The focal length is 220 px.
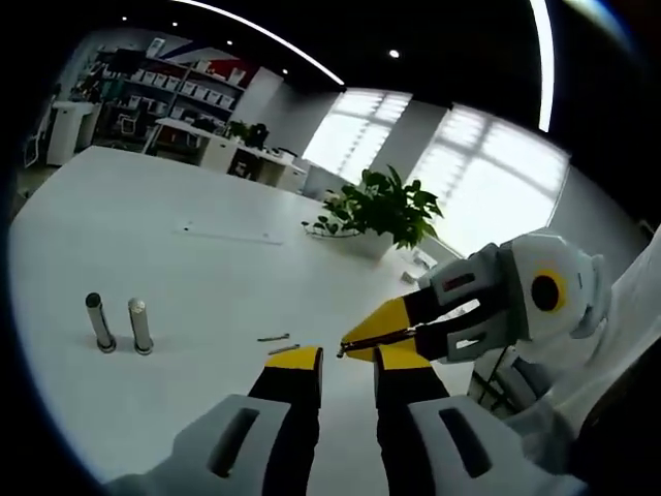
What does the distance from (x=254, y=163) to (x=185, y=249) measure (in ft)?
12.965

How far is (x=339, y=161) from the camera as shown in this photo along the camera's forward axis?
3553 mm

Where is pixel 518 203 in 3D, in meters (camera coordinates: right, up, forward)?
(1.939, 0.526, 1.815)

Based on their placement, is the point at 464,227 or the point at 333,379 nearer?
the point at 333,379

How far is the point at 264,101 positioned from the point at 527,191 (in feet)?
18.711

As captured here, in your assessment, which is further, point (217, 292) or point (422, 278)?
point (217, 292)

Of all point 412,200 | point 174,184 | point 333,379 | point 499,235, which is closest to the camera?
point 333,379

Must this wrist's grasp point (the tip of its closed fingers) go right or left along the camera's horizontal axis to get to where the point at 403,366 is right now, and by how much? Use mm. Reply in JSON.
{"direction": "right", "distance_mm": 22}

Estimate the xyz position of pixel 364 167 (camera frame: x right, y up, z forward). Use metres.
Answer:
(0.301, 1.275, 3.206)

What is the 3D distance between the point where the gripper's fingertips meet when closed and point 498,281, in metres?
0.117

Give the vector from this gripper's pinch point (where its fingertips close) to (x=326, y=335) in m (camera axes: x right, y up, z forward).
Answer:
(-0.033, -0.082, 0.227)

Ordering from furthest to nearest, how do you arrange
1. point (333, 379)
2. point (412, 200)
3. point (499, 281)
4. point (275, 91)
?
point (275, 91) > point (412, 200) > point (333, 379) > point (499, 281)

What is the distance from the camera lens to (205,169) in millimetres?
762

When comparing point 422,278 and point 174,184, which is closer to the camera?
point 422,278

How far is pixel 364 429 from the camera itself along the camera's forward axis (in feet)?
0.665

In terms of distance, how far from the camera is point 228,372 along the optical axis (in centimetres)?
19.1

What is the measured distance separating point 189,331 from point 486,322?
305mm

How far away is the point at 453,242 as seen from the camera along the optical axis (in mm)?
2254

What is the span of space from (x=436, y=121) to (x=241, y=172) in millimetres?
3474

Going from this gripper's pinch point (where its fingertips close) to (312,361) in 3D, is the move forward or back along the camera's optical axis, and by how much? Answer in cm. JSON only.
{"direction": "back", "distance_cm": 2.4}

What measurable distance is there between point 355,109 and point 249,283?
417.8 cm

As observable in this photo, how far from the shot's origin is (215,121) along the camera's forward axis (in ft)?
12.435

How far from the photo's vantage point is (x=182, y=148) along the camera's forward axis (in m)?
3.106

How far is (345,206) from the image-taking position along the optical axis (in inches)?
32.06

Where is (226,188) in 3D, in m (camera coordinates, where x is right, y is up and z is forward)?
(-0.439, 0.230, 0.705)

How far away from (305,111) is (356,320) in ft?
17.694

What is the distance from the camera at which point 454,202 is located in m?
2.294
